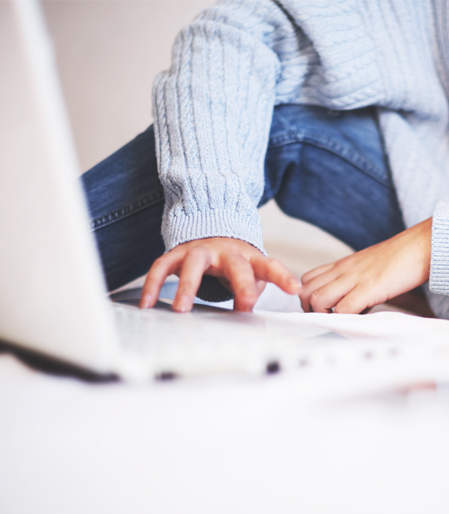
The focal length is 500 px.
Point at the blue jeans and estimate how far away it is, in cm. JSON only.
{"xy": [296, 178], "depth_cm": 61.4}
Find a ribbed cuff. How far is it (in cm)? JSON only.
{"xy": [213, 227], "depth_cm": 38.9}
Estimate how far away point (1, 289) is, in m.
0.259
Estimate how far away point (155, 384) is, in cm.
22.7
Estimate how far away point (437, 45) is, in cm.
59.2
